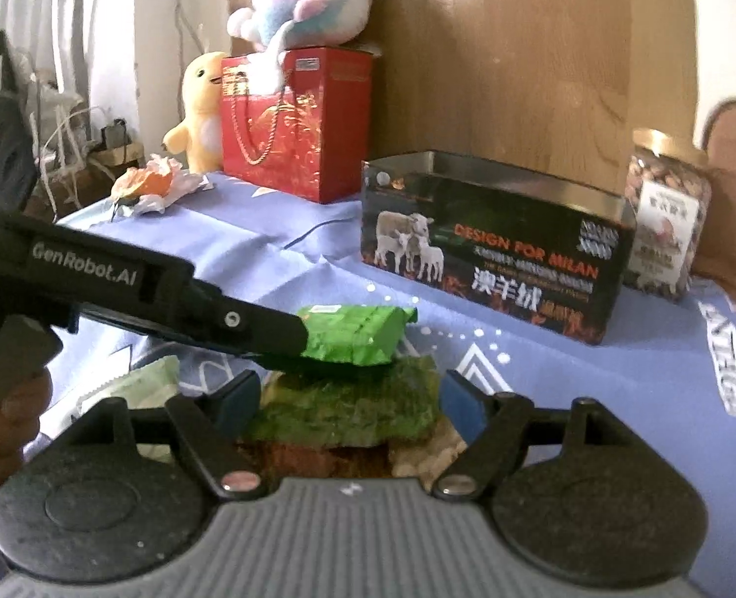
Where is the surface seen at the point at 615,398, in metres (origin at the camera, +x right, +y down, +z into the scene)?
(0.138, 0.056, 0.164)

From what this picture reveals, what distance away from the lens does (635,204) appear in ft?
0.86

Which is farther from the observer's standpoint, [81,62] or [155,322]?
[81,62]

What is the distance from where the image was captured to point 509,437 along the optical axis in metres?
0.07

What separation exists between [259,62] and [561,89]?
0.35 m

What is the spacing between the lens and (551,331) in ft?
0.73

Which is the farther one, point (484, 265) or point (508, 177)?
point (508, 177)

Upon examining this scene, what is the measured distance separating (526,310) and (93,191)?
780 mm

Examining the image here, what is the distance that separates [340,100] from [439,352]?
32.8cm

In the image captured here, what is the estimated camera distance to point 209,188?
0.46 meters

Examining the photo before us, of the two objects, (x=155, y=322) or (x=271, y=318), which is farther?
(x=271, y=318)

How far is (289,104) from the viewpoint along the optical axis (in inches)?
15.43

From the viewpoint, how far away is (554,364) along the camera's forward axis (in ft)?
0.62

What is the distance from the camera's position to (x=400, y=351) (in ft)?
0.68

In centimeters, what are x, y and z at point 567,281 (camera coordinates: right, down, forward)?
(12.4, -1.0, 20.5)

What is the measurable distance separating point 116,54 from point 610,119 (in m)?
0.93

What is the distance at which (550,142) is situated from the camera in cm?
36.4

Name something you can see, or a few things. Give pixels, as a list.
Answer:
- darker packet (354, 407)
